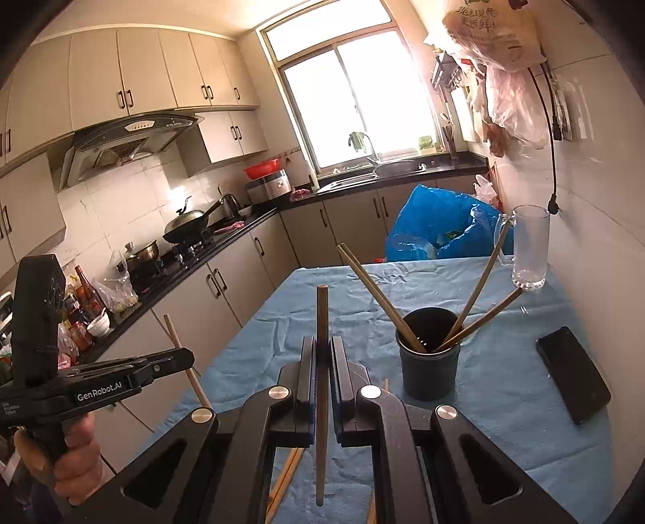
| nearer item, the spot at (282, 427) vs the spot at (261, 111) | spot at (282, 427) |
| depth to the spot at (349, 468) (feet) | 0.7 |
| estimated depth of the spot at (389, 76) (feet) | 4.6 |
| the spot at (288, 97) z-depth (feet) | 5.9 |
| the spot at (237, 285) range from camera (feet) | 4.4 |
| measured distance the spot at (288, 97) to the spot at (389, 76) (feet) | 3.0 |
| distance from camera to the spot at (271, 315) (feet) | 1.9 |
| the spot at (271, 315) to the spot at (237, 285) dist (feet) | 2.8 |
